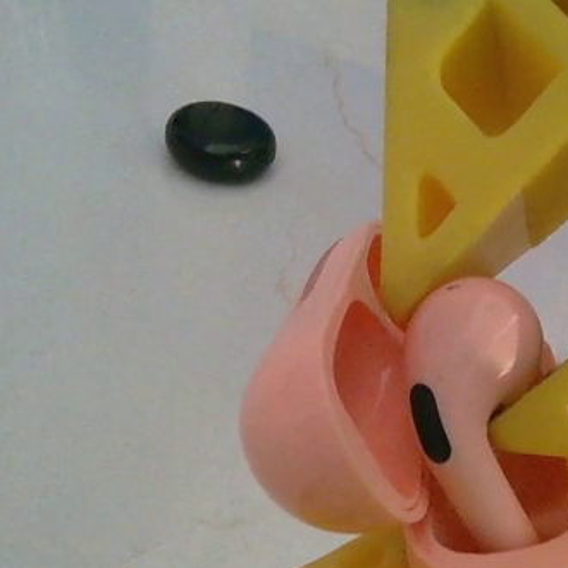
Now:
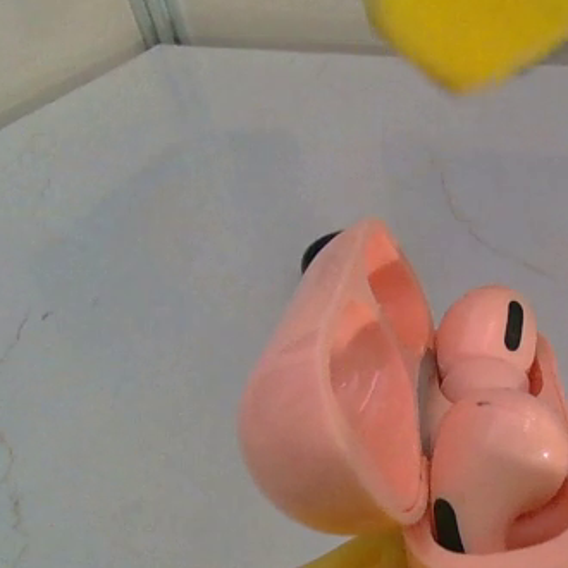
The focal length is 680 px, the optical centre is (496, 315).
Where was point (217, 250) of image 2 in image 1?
[54, 81]
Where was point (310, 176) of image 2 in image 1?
[183, 32]
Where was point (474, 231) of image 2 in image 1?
[365, 146]
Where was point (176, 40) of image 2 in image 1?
out of view
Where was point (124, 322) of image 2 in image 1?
out of view
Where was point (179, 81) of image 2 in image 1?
out of view
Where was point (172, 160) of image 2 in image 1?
out of view
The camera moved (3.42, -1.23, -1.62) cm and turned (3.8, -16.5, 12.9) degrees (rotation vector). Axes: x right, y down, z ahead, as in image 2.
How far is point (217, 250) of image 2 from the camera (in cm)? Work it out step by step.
Match in image 1: (54, 81)
Lens distortion: too large to triangulate
Estimated depth: about 40.0 cm
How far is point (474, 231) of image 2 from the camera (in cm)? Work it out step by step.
Match in image 1: (365, 146)
Lens distortion: small
With the camera's turn undone = (365, 146) rotated by (-3.8, 16.5, -12.9) degrees = (533, 207)
Shift in x = 533 - 474 = 59 px
Pixels from centre = 533 - 496 = 37 px
Depth = (focal length * move right - pixels from centre * move ahead) / shift = (680 * 3.42 - 37 * (-1.62)) / 59 = (2325.6 - (-59.94)) / 59 = 2385.54 / 59 = 40.4 cm
